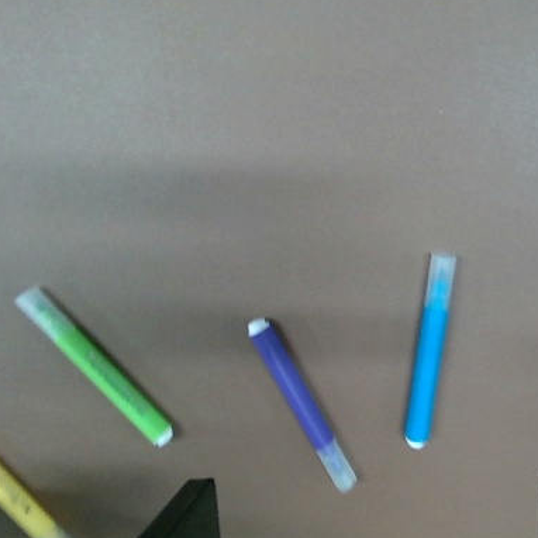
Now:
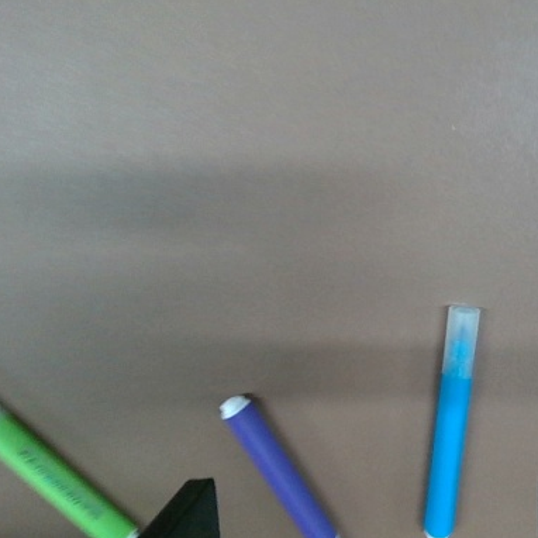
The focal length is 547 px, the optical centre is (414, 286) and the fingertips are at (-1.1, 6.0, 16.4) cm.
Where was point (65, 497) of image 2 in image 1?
[119, 396]
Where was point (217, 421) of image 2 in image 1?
[243, 338]
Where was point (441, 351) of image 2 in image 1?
[424, 289]
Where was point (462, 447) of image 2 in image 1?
[438, 368]
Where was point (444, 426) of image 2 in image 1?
[424, 349]
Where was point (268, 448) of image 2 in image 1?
[283, 361]
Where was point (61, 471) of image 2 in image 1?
[116, 375]
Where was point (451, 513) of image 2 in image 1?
[428, 423]
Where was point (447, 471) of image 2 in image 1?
[425, 386]
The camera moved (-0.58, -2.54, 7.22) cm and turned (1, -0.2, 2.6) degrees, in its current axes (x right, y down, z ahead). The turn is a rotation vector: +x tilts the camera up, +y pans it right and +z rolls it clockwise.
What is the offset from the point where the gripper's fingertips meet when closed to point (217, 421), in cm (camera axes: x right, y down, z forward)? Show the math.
Match in image 1: (243, 338)
Lens distortion: small
Corrected for the turn = (243, 338) rotated by (-1, 0.2, -2.6) degrees = (248, 355)
Parallax in y = 355 - 421 = -66 px
Pixels from centre = 355 - 286 = 69 px
Depth = (focal length × move down - pixels from centre × move ahead) / parallax = (547 × (-2.54) - 69 × 7.22) / (-66) = (-1389.38 - 498.18) / (-66) = -1887.56 / (-66) = 28.6 cm
Right of the camera = (x - centre x) × depth / focal length = (217 - 414) × 28.6 / 547 = -10.3 cm
Down from the camera = (y - centre y) × depth / focal length = (421 - 286) × 28.6 / 547 = 7.1 cm
From the fingertips = (right, down, depth) - fingertips = (-10.3, 7.1, 28.6) - (-1.1, 6.0, 16.4) = (-9.2, 1.1, 12.2) cm
Between the fingers? no
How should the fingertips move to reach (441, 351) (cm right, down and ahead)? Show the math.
Match in image 1: (424, 289)
Lens distortion: small
Corrected for the turn = (424, 289) rotated by (-1, 0.2, -2.6) degrees = (426, 298)
Parallax in y = 298 - 351 = -53 px
Pixels from centre = 298 - 286 = 12 px
Depth = (focal length × move down - pixels from centre × move ahead) / parallax = (547 × (-2.54) - 12 × 7.22) / (-53) = (-1389.38 - 86.64) / (-53) = -1476.02 / (-53) = 27.8 cm
Right of the camera = (x - centre x) × depth / focal length = (441 - 414) × 27.8 / 547 = 1.4 cm
Down from the camera = (y - centre y) × depth / focal length = (351 - 286) × 27.8 / 547 = 3.3 cm
From the fingertips = (right, down, depth) - fingertips = (1.4, 3.3, 27.8) - (-1.1, 6.0, 16.4) = (2.5, -2.7, 11.4) cm
Between the fingers? no
